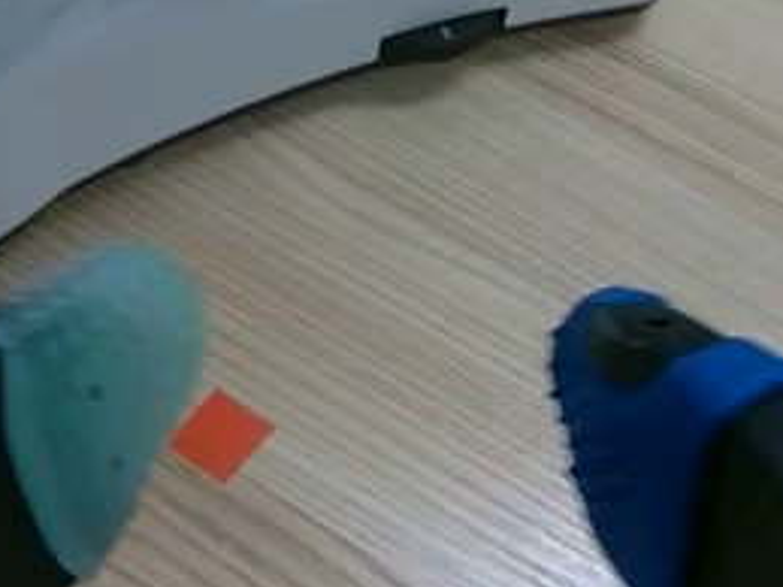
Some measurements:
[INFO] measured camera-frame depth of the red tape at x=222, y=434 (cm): 29.8
